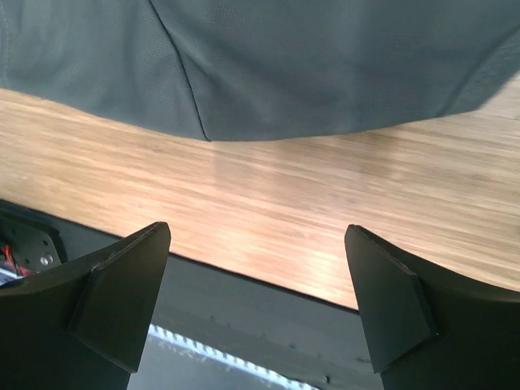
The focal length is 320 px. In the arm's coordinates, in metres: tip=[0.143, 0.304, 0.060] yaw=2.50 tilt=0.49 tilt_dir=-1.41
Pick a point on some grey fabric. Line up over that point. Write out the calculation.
Grey fabric: at (203, 69)
Where the gripper would land: (286, 185)
Gap right in the image ≈ -0.047 m
Gap up in the image ≈ 0.062 m
Image right, in the arm's axes = (cos(yaw), sin(yaw)) = (cos(2.50), sin(2.50)) = (-0.801, 0.598)
Image up, in the arm's axes = (-sin(yaw), cos(yaw)) = (-0.598, -0.801)
Move = gap right × image right + gap up × image up = -0.047 × (-0.801, 0.598) + 0.062 × (-0.598, -0.801) = (0.001, -0.078) m
Target = tip + move = (0.143, 0.304) + (0.001, -0.078) = (0.144, 0.226) m
Length of the move = √(0.001² + (-0.078)²) = 0.078 m
Lined up before moving (within 0.02 m)? 0.078 ≥ 0.02, so no
